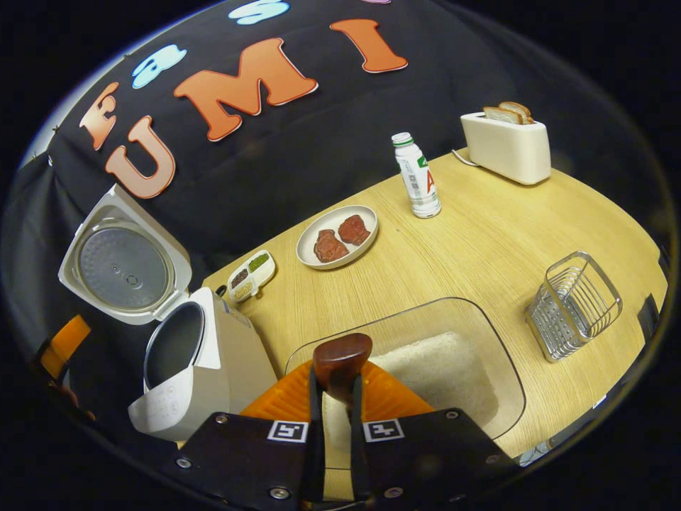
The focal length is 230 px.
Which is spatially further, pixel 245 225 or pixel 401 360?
pixel 245 225

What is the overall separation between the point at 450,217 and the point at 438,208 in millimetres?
35

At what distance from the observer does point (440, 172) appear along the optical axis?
0.578m

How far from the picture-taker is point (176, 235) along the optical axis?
0.695 meters

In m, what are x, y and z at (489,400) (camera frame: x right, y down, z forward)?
(0.170, 0.182, 0.161)

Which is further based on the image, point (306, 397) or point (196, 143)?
point (196, 143)

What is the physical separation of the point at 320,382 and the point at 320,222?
0.554m

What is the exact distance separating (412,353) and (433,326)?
0.168 feet

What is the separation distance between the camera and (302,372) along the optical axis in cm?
11.6

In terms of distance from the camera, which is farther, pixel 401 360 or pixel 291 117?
pixel 291 117

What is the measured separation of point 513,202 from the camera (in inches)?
14.36

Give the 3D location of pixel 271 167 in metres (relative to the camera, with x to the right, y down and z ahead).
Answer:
(-0.215, -0.318, 0.643)

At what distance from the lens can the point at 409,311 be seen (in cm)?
32.4

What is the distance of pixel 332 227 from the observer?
603 mm

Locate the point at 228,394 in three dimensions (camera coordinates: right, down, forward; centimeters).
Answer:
(-11.4, 16.1, 16.9)

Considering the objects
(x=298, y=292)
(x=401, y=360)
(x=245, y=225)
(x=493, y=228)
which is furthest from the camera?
(x=245, y=225)

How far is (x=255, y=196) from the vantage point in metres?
0.694

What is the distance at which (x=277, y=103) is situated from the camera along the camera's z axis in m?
0.508

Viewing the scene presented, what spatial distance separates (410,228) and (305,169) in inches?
16.41

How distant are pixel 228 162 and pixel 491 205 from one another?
726 millimetres

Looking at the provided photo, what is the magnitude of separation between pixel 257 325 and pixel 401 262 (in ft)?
1.159

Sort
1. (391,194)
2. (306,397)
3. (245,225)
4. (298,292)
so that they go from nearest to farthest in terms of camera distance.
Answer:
(306,397) < (298,292) < (391,194) < (245,225)

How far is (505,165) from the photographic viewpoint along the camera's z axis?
38.1cm
